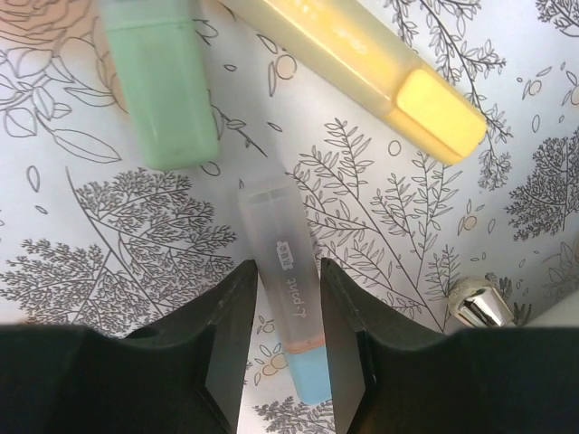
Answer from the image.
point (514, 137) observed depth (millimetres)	157
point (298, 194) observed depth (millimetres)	136
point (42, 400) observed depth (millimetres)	29
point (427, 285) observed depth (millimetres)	185
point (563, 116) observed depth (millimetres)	159
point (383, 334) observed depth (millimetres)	70
